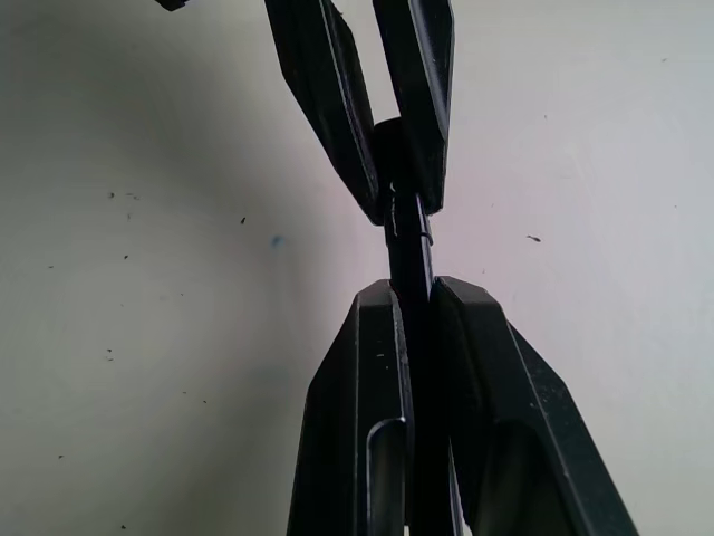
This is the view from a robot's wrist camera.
What's the extra depth of the surface at column 539, row 250 beyond the surface at column 302, row 106?
A: 9 cm
B: 4 cm
C: 19 cm
D: 2 cm

B

How far would I have to move to get from the surface at column 98, row 314 to the surface at column 424, row 173 in a straight line?
A: 14 cm
B: 9 cm

B

Roughly how far is the surface at column 138, row 361 from the surface at column 302, row 106 in the actual scene?
A: 67 cm
B: 32 cm
C: 16 cm
D: 8 cm

D

Say the depth of the surface at column 138, row 361.
A: 11 cm
B: 16 cm
C: 24 cm

A

Determine whether the surface at column 279, row 343 is positioned at a distance of less than 26 cm from the camera.
A: Yes
B: No

A

Based on this photo, what's the distance between the surface at column 539, row 250 and the surface at column 279, row 343?
A: 2 cm
B: 1 cm
C: 4 cm
D: 8 cm

D

